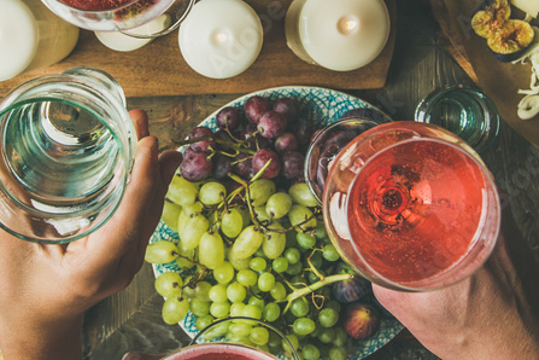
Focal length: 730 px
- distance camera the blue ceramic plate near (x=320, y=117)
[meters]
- The depth is 0.539 meters.
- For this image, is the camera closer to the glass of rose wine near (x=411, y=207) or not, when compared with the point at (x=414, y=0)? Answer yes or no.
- Yes.
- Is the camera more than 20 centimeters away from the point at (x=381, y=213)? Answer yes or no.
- Yes.
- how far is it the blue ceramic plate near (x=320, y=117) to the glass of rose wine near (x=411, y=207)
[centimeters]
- Straight line: 14.0 centimeters.
